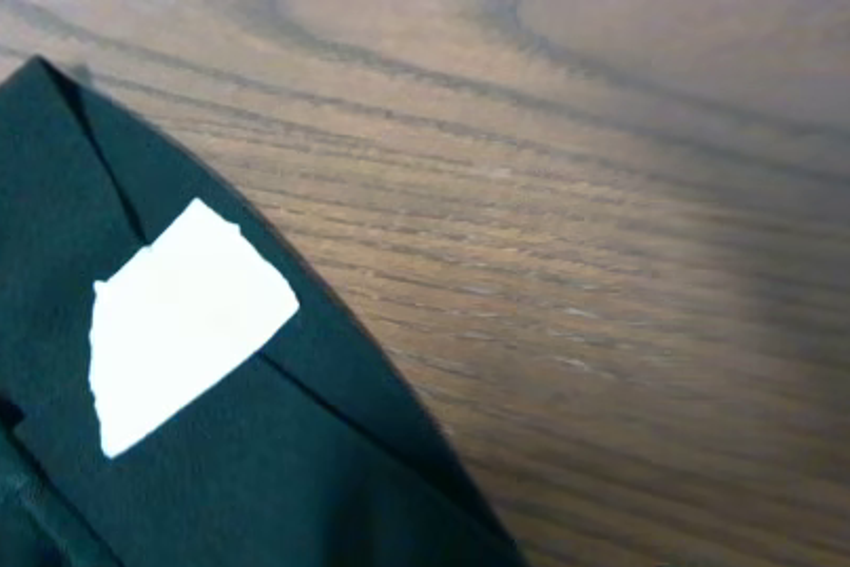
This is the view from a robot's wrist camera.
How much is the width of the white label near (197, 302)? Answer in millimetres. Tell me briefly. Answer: About 52 millimetres, judging by the image.
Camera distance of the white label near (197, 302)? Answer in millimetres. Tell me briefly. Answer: Maybe 170 millimetres.
